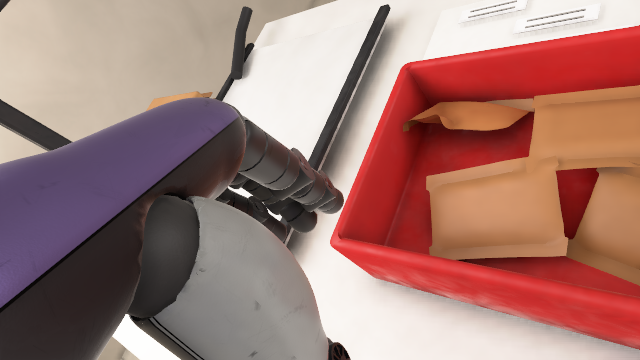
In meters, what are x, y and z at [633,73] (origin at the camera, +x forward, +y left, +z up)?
(0.515, -0.394, 0.134)

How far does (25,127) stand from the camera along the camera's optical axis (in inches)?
33.11

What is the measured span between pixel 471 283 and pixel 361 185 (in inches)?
8.41

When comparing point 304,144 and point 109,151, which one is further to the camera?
point 304,144

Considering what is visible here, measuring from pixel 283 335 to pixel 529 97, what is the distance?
615 mm

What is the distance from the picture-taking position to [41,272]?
0.085 meters

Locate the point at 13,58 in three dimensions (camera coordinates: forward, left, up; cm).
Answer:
(178.8, 133.7, 53.0)

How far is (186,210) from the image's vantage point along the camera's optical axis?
0.426ft

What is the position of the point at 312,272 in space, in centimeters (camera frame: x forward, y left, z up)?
(73.9, 1.4, -16.7)

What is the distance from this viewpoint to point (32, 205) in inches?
3.67

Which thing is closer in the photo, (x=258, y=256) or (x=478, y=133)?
(x=258, y=256)

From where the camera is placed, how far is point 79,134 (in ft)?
6.534

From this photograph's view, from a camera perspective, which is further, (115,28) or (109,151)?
(115,28)

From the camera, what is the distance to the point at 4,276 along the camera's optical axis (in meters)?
0.080

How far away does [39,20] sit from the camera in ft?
6.064

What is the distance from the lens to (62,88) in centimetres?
192.9

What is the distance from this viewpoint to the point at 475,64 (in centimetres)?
60.7

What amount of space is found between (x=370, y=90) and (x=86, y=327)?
871 mm

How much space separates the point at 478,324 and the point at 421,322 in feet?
0.257

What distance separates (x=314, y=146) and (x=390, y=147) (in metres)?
0.244

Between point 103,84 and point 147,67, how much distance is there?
254mm

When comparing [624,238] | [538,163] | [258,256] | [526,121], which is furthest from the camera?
[526,121]

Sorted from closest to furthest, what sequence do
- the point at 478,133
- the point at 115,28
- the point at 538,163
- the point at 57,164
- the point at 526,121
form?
the point at 57,164, the point at 538,163, the point at 526,121, the point at 478,133, the point at 115,28
